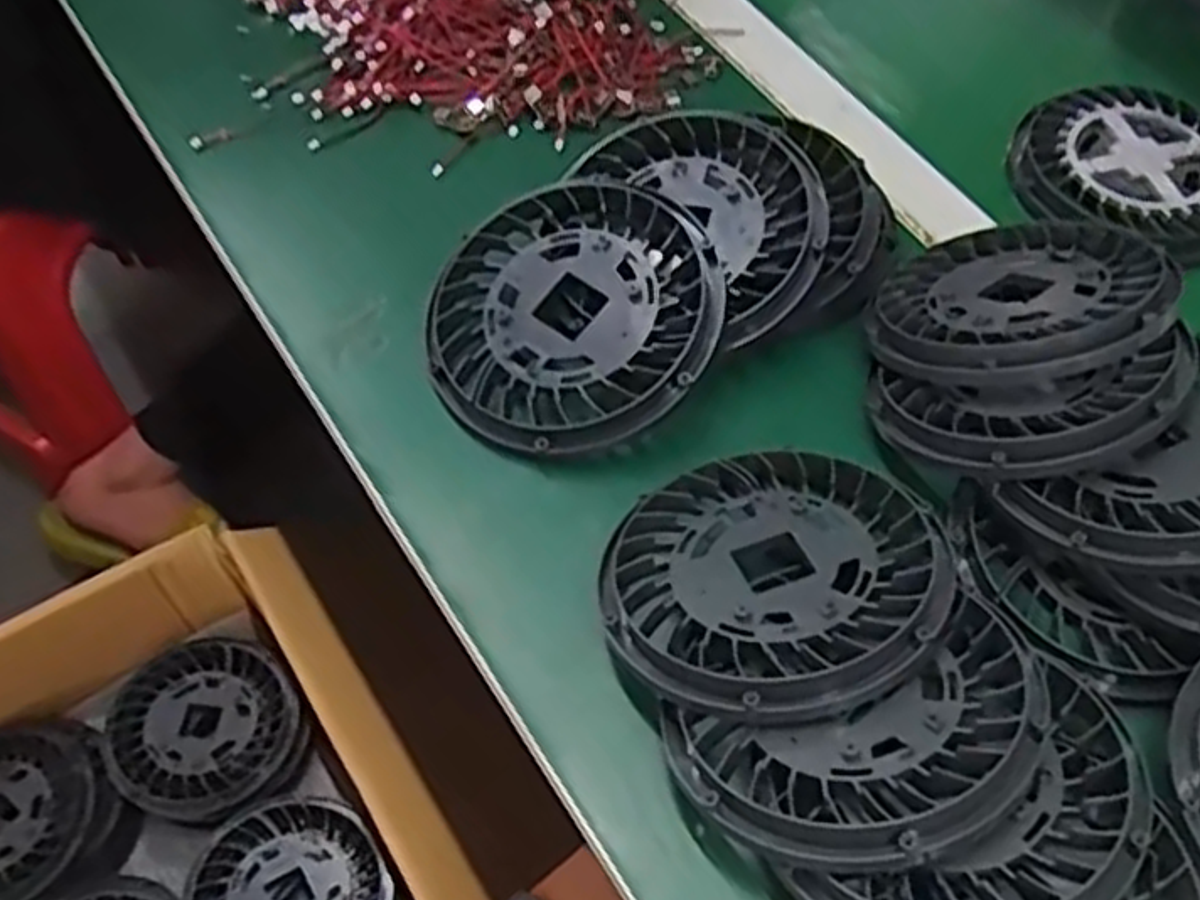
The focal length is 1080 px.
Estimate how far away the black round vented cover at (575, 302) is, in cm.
48.1
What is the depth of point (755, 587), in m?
0.405
